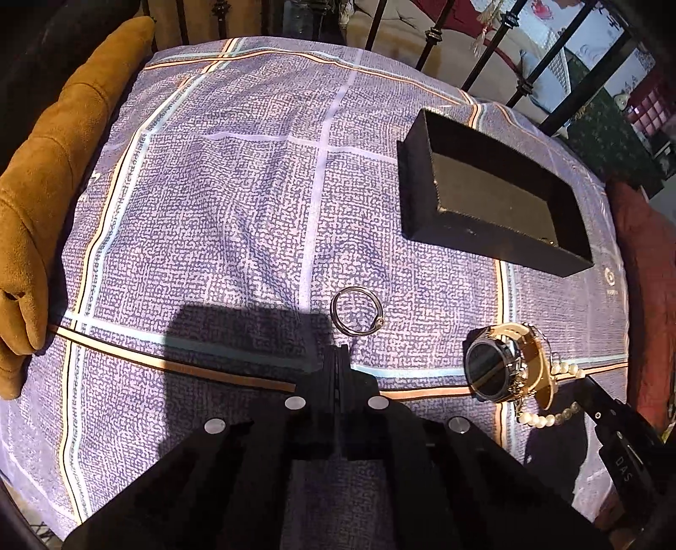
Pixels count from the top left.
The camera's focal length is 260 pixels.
I want to know how far the cream strap @ <538, 375> is from the cloth @ <236, 203>. Answer in a sentence. Answer: In the real scene, the cream strap @ <538, 375> and the cloth @ <236, 203> are separated by 0.234 metres, point to point.
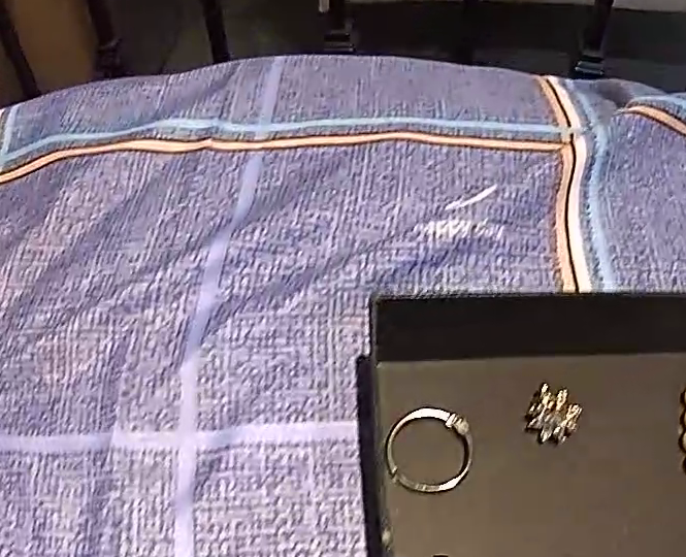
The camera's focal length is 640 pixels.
I want to know how far the small sparkly brooch @ <554, 416> is from point <333, 236>. Answer in a sentence. Answer: In the real scene, the small sparkly brooch @ <554, 416> and point <333, 236> are separated by 0.113 metres, point to point.
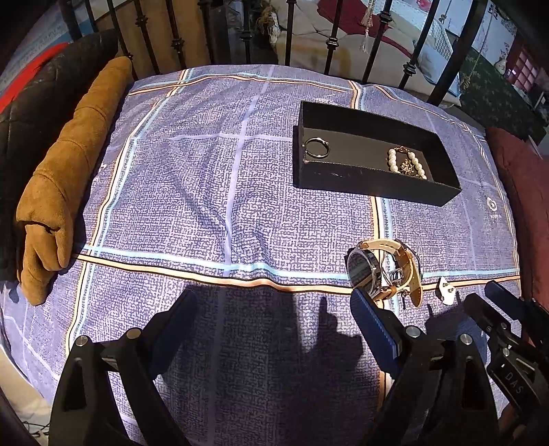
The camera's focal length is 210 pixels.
I want to know how far the white earring card @ <445, 291> is from the black jewelry box @ <370, 187>. Answer in a sentence. Answer: In the real scene, the white earring card @ <445, 291> and the black jewelry box @ <370, 187> are separated by 0.142 metres, point to point.
